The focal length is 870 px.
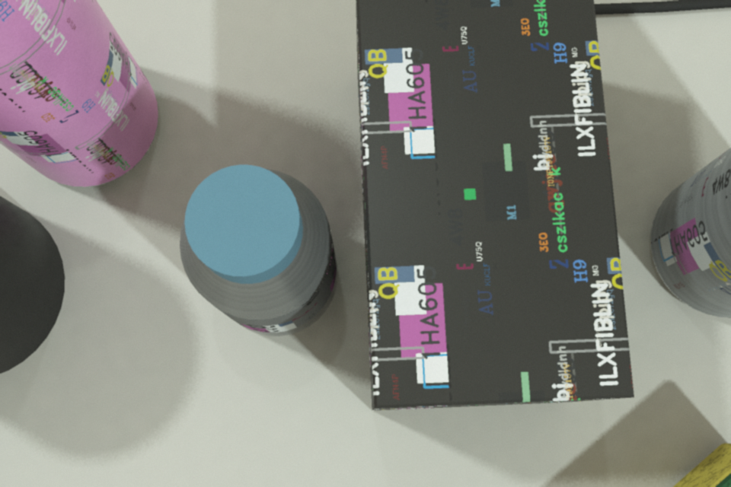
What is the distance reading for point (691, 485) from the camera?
0.939 feet

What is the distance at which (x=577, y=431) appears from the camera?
0.999ft

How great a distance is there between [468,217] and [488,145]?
21mm

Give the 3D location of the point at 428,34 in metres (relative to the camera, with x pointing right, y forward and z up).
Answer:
(0.018, 0.247, 0.060)

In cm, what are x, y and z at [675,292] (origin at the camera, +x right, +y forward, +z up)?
(11.0, 30.7, -1.7)

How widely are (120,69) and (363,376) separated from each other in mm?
132

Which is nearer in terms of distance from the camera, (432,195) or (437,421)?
(432,195)

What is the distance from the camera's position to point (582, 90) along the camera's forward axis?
0.800ft

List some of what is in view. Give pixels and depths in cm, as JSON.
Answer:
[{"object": "box", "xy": [488, 205], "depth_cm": 23.7}]

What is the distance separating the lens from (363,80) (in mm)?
245

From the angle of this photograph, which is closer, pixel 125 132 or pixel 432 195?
pixel 432 195

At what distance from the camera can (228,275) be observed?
22.4cm

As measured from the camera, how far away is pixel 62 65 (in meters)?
0.235

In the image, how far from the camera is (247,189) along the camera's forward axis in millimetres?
228

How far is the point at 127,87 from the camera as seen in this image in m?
0.282

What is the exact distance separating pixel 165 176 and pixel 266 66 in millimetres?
57

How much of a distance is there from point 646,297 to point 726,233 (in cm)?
6.7

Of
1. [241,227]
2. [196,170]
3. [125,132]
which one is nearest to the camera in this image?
[241,227]
